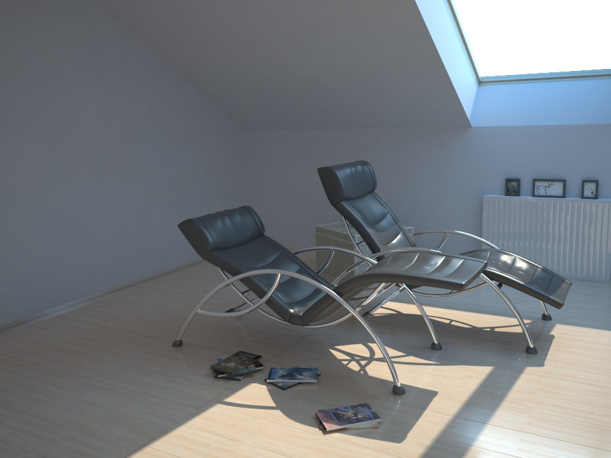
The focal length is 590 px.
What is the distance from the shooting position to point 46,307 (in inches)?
202

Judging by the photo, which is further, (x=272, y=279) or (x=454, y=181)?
(x=454, y=181)

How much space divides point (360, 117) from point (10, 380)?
430 centimetres

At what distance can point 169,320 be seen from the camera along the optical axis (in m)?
4.90

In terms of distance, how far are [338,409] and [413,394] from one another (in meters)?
0.51

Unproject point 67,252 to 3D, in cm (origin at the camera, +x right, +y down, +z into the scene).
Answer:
(-215, 21, 527)

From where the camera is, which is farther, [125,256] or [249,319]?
[125,256]

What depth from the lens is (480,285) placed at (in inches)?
166

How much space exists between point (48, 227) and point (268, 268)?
214 cm

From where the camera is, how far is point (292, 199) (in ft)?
24.2

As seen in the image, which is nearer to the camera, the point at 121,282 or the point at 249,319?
the point at 249,319

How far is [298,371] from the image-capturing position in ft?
12.4

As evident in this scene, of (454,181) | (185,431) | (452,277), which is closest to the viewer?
(185,431)

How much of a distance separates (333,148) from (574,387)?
13.5ft

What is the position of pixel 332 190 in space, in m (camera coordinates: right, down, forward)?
(0.21, -0.30, 4.62)

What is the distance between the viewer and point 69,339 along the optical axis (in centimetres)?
451

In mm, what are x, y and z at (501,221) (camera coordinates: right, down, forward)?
(2008, -82, 6054)

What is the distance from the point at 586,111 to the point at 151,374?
15.2 feet

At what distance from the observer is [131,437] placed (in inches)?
121

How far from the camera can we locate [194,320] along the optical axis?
4.89 meters

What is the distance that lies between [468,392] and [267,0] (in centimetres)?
335

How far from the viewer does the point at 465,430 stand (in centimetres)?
308

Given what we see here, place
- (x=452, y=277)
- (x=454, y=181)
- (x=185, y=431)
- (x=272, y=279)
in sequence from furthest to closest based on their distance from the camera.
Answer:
(x=454, y=181), (x=272, y=279), (x=452, y=277), (x=185, y=431)
